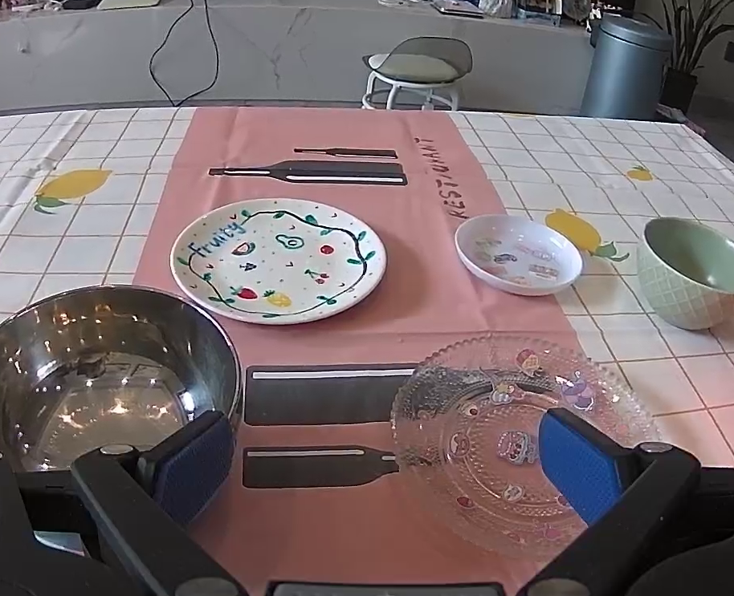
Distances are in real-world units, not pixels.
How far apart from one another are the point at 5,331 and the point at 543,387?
0.294 meters

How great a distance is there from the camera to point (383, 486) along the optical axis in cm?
28.8

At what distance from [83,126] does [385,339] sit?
1.501 ft

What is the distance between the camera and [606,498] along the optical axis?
104 mm

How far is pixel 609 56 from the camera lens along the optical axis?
1677 millimetres

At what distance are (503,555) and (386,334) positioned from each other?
16.2 cm

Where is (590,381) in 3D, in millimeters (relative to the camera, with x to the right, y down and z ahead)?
(134, 51, 341)

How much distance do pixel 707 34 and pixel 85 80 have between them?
7.257 ft

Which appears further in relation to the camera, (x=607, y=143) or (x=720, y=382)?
(x=607, y=143)

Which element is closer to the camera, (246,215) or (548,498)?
(548,498)

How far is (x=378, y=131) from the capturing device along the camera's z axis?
635 millimetres

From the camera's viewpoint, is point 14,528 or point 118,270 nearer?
point 14,528

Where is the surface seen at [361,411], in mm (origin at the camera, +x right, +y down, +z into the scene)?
(-3, 63, 326)

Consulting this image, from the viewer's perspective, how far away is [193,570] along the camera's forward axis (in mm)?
66

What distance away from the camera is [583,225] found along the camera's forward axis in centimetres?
51.7

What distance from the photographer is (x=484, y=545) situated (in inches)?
10.10

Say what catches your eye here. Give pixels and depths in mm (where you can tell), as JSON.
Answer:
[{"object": "small white dish", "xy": [518, 252], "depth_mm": 461}, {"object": "green bowl", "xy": [694, 269]}, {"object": "clear glass plate", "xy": [522, 439]}, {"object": "stool", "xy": [418, 70], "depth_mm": 1534}]

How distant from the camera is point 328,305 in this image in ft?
1.240
